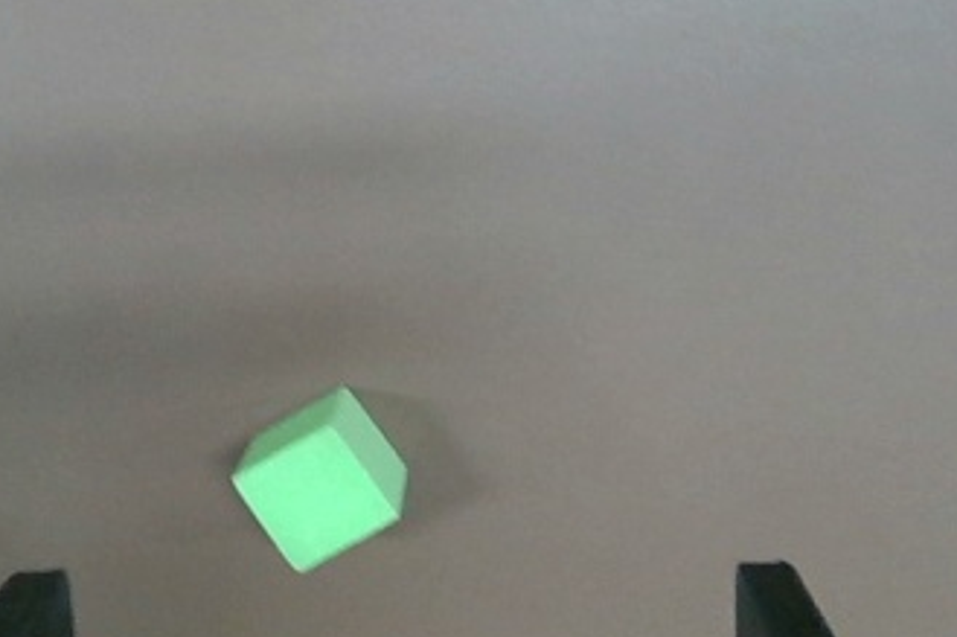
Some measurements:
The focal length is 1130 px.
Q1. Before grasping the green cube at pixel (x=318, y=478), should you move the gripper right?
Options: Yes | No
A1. No

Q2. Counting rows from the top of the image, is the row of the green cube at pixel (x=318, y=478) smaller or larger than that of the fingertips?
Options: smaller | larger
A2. smaller

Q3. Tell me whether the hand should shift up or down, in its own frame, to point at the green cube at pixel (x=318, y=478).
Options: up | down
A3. down

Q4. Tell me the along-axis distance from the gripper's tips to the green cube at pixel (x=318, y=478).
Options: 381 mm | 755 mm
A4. 381 mm

